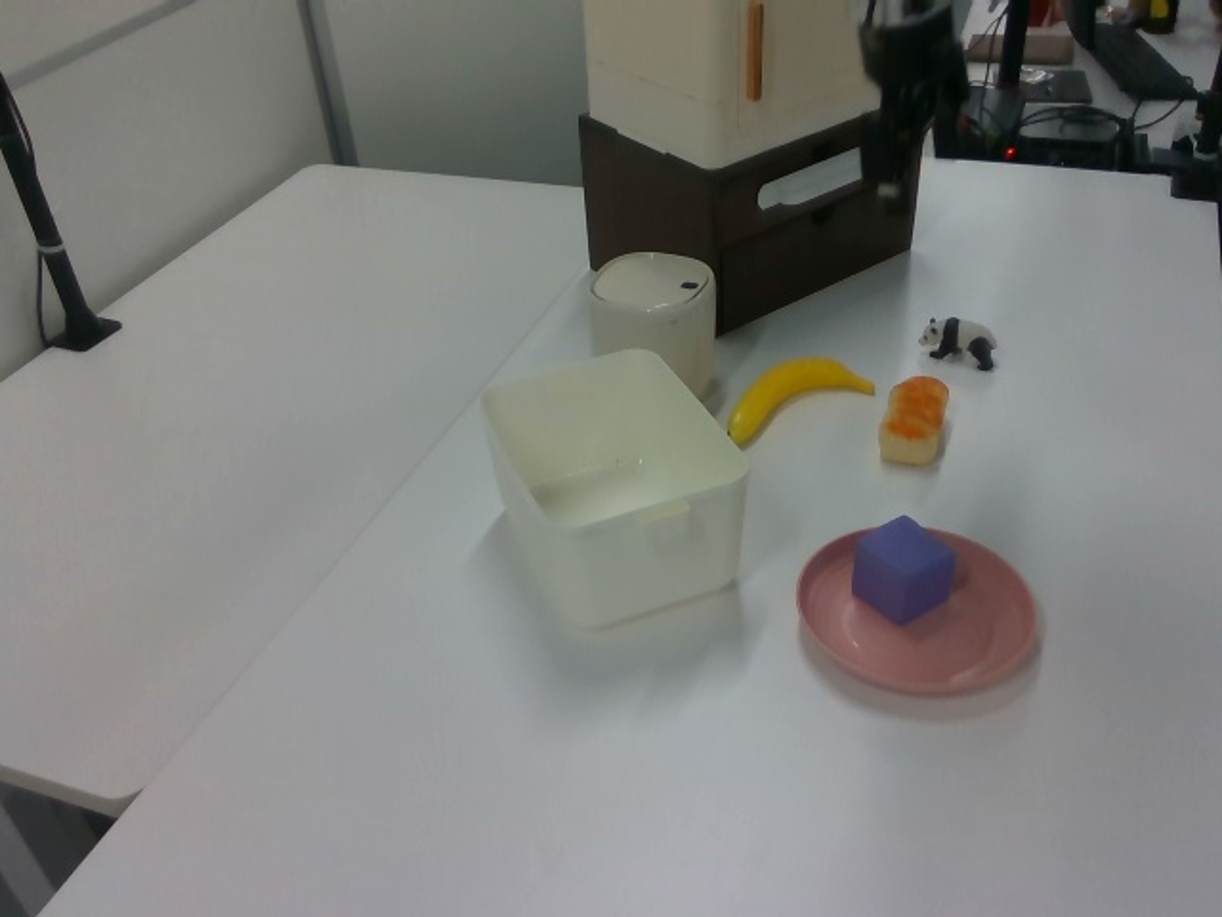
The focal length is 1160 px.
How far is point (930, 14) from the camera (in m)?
0.930
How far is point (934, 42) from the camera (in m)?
0.920
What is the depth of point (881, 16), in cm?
90.3
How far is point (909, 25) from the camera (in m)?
0.926
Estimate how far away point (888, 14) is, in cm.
89.9
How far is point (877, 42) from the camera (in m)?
0.930
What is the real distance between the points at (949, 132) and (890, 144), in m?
0.121
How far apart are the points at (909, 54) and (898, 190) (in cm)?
11.5
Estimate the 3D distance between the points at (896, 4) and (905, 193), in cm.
16.3
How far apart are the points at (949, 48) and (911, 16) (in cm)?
5.5
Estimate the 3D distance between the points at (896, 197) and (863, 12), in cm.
15.8
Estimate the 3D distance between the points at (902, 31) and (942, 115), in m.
0.138
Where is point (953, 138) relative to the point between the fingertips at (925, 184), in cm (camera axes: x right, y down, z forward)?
2.6, -4.1, 0.1
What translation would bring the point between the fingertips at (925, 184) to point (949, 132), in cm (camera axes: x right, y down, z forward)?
2.2, -4.6, -0.1
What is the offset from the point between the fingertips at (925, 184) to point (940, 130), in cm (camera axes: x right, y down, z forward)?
1.5, -4.9, 0.4
